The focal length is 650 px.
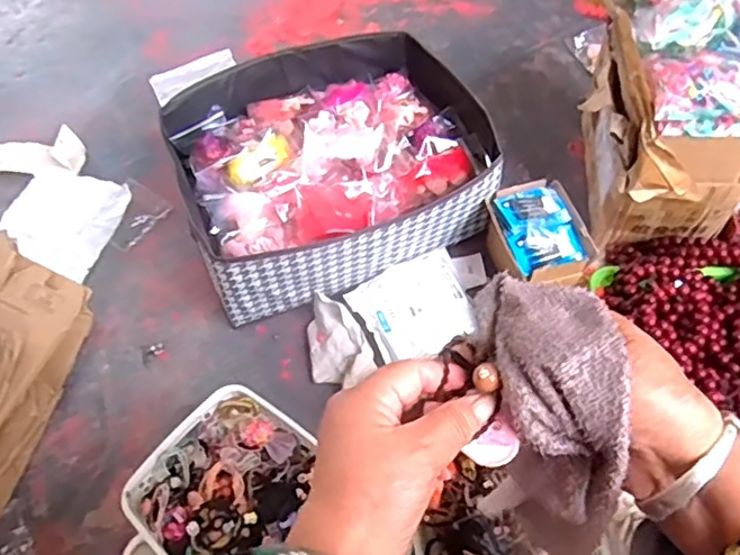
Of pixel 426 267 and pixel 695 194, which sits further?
pixel 426 267

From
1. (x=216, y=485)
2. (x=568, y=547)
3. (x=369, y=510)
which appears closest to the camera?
(x=369, y=510)

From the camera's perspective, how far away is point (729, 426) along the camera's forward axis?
0.988 ft

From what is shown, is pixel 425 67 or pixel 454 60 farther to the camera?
pixel 454 60

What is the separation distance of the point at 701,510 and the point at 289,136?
2.517 ft

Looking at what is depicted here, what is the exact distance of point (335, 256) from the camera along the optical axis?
0.819 metres

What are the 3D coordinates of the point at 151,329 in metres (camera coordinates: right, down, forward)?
(-0.318, 0.076, 0.942)

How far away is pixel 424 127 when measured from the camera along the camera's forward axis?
96.3 centimetres

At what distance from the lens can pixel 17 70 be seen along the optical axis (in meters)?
1.285

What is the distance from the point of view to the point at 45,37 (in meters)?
1.342

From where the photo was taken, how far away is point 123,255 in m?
1.014

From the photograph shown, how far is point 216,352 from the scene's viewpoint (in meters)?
0.929

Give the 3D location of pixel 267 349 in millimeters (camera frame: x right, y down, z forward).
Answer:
(-146, 103, 919)

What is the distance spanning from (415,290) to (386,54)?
14.83 inches

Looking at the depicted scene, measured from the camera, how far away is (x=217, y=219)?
0.900 meters

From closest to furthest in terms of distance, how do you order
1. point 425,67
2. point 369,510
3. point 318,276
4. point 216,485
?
point 369,510 < point 216,485 < point 318,276 < point 425,67

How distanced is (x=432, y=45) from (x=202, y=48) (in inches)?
17.90

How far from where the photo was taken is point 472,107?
916 millimetres

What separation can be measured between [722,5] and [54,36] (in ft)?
4.042

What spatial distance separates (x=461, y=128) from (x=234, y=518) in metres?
0.617

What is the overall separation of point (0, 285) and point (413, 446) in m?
0.823

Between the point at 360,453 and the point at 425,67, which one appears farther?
the point at 425,67

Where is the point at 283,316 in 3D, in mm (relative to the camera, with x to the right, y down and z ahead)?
(-124, 56, 936)
